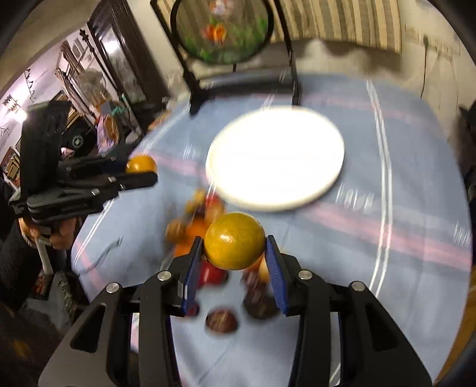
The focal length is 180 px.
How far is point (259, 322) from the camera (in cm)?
19.4
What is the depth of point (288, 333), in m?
0.173
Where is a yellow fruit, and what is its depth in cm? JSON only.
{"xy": [235, 239], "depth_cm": 10.3}
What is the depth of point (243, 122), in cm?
40.2
